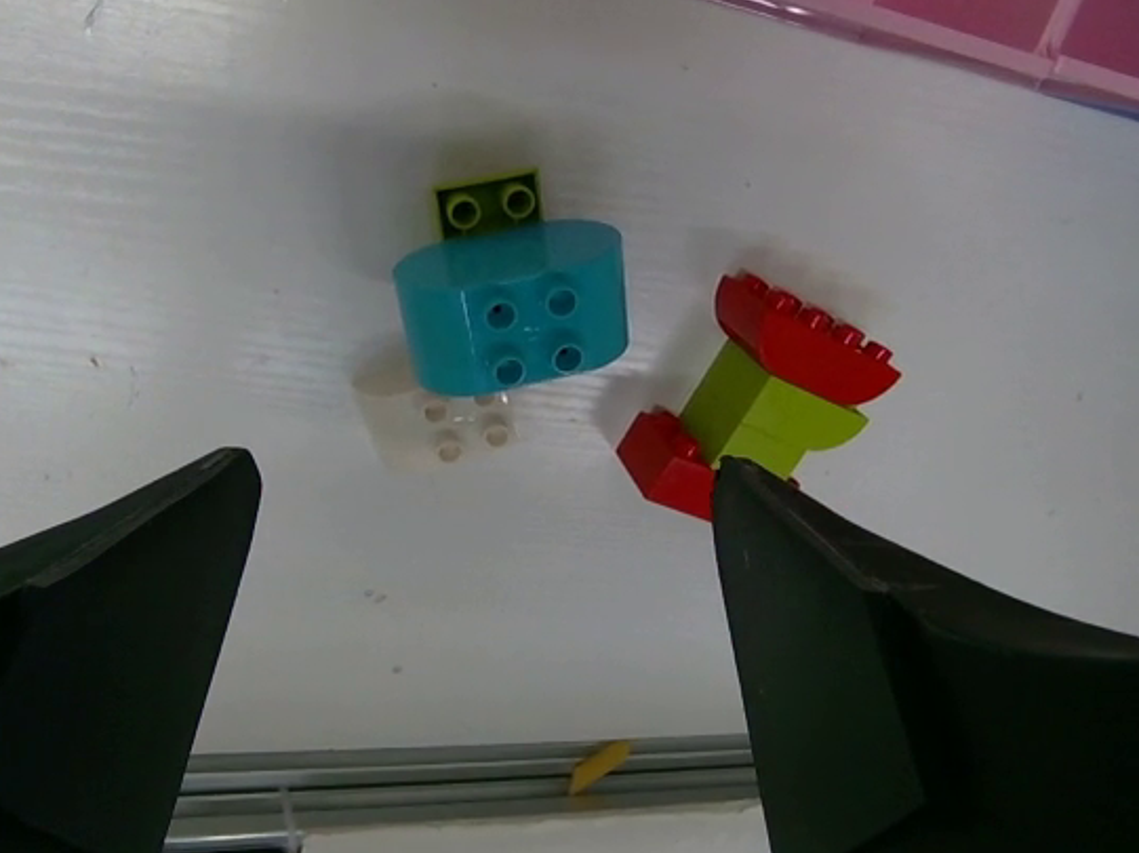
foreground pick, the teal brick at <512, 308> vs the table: the teal brick
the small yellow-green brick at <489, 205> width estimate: 0.6 in
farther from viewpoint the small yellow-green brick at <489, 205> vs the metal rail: the metal rail
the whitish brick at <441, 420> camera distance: 10.3 in
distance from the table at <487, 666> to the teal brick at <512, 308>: 7.6 in
